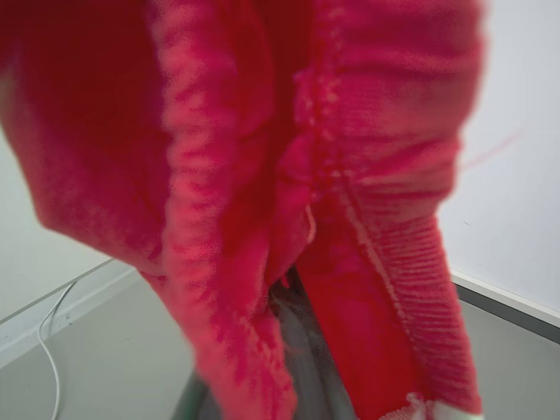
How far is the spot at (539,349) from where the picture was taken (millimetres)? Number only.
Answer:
513
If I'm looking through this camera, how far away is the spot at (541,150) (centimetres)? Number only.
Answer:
44.9
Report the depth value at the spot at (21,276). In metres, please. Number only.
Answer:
0.537
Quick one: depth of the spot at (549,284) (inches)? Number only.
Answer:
20.3
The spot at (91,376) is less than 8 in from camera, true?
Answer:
No.
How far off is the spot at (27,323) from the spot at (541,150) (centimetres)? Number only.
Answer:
102.9
